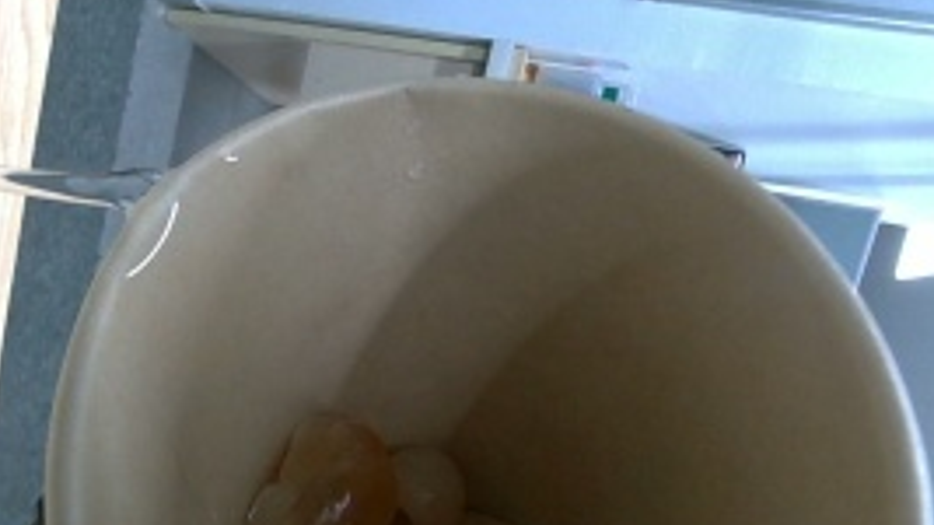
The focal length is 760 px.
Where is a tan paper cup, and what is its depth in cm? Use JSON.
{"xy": [467, 260], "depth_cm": 10.7}
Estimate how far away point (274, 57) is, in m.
1.637
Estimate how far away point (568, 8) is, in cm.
132.9
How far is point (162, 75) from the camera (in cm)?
157.5
